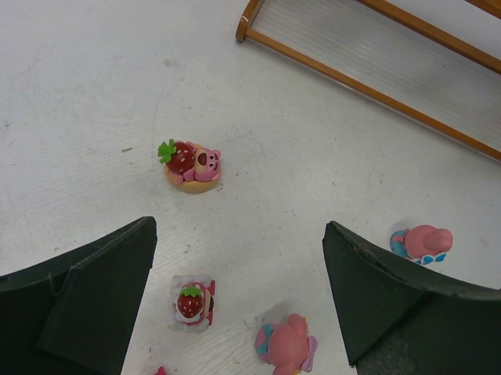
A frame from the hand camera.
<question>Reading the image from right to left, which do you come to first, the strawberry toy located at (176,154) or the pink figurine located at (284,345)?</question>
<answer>the pink figurine</answer>
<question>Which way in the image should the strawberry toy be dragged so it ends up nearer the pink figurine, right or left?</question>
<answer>right</answer>
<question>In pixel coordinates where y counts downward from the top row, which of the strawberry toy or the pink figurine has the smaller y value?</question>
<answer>the strawberry toy</answer>
